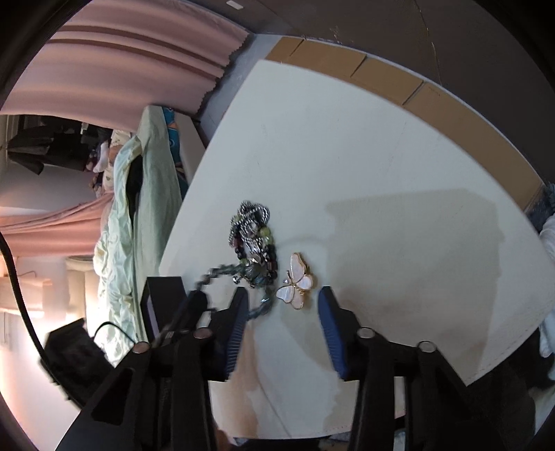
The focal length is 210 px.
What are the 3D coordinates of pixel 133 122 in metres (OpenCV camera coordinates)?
(-1.098, -0.866, 1.143)

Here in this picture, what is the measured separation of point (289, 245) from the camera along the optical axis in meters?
0.164

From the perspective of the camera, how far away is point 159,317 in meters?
0.249

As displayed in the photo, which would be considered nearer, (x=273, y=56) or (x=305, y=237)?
(x=305, y=237)

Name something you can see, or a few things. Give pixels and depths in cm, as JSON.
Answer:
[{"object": "butterfly brooch", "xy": [297, 282], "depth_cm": 14.9}]

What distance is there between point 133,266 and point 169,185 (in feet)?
1.153

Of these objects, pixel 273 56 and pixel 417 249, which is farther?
pixel 273 56

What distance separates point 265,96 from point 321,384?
271 mm

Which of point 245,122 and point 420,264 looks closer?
point 420,264

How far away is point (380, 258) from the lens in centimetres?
11.3

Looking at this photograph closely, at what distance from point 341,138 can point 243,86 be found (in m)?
0.181

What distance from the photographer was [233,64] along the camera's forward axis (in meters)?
1.159

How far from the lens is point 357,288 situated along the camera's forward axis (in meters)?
0.123

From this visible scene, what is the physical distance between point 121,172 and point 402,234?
3.082 ft

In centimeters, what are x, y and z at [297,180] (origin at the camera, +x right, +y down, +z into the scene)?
(1.3, -4.4, 15.9)

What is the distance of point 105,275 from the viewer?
1.173 meters

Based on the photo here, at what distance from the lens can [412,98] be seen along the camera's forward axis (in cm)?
43.3

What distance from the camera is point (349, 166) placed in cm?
12.8
